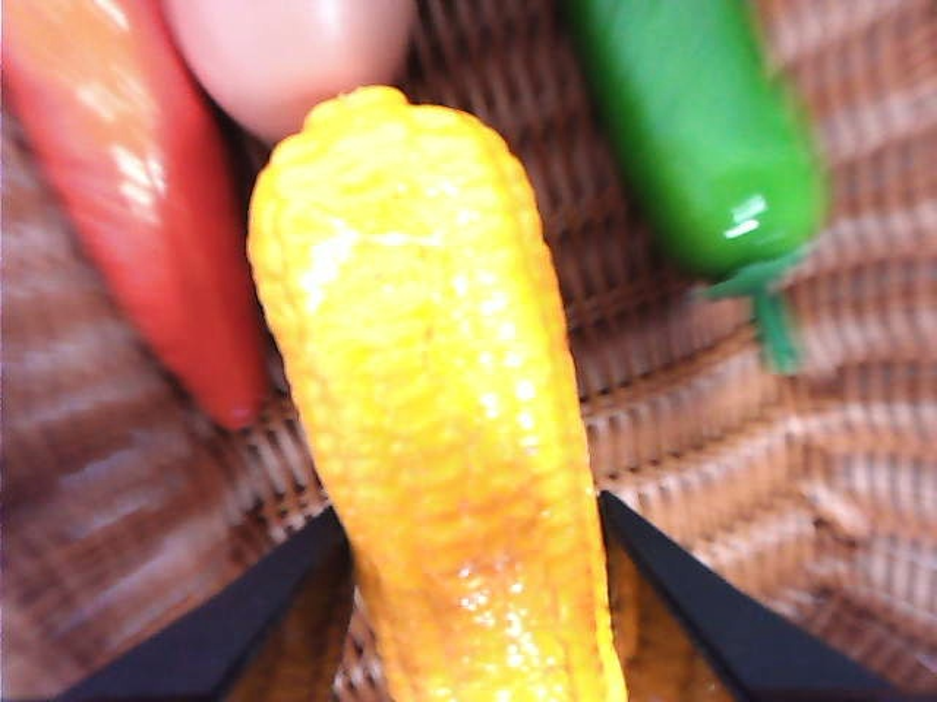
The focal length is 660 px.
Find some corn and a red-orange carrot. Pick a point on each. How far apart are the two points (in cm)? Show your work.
Corn: at (438, 426), depth ≈ 8.9 cm
Red-orange carrot: at (132, 220), depth ≈ 12.6 cm
Offset across the image ≈ 6.9 cm
Depth offset = 12.6 - 8.9 = 3.7 cm
Total distance = √(offset across the image² + depth offset²) = √(6.9² + 3.7²) = 7.8 cm
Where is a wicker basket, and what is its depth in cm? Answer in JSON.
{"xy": [822, 481], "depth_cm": 16.2}
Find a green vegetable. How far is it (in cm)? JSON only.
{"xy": [702, 132], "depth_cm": 12.2}
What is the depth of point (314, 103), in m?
0.123
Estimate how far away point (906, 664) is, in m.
0.147
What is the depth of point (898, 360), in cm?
13.8
